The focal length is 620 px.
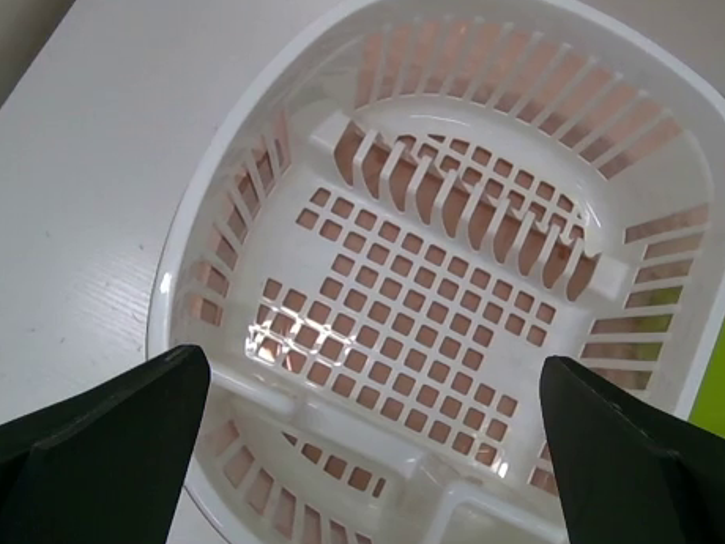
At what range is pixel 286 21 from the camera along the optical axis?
55.6 cm

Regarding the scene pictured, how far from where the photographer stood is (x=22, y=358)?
480 mm

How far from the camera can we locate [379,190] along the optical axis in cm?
52.5

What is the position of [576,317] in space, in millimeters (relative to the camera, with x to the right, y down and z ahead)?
(185, 40, 527)

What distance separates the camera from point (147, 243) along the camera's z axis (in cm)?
50.7

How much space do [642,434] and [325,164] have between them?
0.438 meters

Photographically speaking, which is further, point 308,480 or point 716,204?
point 308,480

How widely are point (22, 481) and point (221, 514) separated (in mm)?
261

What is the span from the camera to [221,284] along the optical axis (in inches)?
17.44

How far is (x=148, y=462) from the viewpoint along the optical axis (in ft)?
0.393

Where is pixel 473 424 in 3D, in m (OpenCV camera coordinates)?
(0.092, 0.127, 0.505)

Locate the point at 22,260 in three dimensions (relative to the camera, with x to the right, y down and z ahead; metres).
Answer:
(-0.263, -0.008, 0.493)

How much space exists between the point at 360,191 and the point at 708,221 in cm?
26.6

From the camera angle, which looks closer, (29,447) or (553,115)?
(29,447)

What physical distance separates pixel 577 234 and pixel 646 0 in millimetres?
219

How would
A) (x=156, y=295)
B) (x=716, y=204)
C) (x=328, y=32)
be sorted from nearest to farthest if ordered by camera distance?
1. (x=156, y=295)
2. (x=328, y=32)
3. (x=716, y=204)

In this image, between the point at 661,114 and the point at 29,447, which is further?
the point at 661,114

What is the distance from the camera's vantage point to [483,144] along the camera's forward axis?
55.2 centimetres

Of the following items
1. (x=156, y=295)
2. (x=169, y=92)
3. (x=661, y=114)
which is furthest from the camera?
(x=169, y=92)

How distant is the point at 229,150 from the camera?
1.190 ft

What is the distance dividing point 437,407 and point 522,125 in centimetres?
25.9

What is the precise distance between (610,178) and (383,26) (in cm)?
24.4

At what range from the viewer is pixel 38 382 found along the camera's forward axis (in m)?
0.478
